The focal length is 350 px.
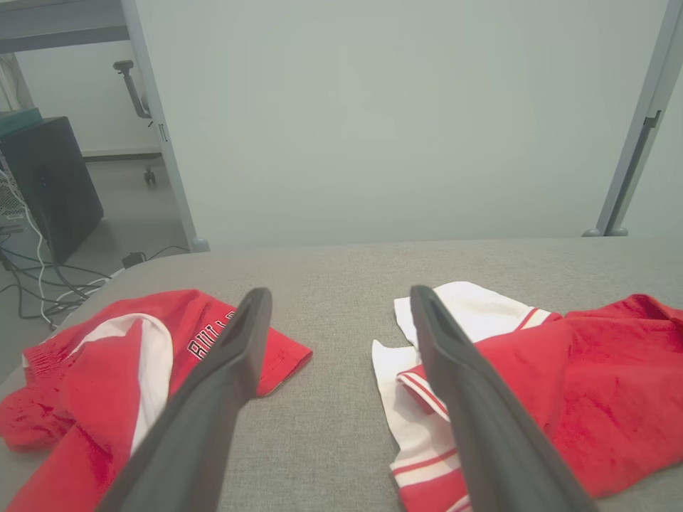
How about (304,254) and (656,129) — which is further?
(656,129)

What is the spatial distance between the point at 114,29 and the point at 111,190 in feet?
5.80

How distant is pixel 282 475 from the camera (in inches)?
9.06

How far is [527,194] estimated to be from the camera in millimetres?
794

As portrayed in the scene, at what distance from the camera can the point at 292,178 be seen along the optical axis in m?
0.80

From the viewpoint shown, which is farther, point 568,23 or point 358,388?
point 568,23

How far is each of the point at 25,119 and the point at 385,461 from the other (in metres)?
1.70

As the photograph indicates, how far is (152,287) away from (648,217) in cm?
105.7

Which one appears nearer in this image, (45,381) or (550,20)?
(45,381)

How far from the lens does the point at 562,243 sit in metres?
0.50

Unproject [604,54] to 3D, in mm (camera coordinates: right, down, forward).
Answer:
(500, -386, 653)

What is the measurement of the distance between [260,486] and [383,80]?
695mm

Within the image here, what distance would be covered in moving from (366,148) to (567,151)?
1.414 feet

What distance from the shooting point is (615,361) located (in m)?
0.28

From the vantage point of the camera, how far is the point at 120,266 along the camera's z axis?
1.35 metres

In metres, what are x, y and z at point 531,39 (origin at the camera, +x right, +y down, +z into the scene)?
(0.352, -0.403, 0.648)

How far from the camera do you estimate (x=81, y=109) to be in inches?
107.97

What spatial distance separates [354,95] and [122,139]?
2.86m

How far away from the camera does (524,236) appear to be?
0.84 m

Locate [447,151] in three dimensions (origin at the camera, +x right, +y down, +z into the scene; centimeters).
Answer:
(22.5, -22.2, 75.4)

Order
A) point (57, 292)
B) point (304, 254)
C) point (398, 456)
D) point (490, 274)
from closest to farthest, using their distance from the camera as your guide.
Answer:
point (398, 456)
point (490, 274)
point (304, 254)
point (57, 292)

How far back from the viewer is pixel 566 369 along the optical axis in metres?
0.26

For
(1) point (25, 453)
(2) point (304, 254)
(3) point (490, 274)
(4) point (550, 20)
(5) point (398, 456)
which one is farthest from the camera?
(4) point (550, 20)
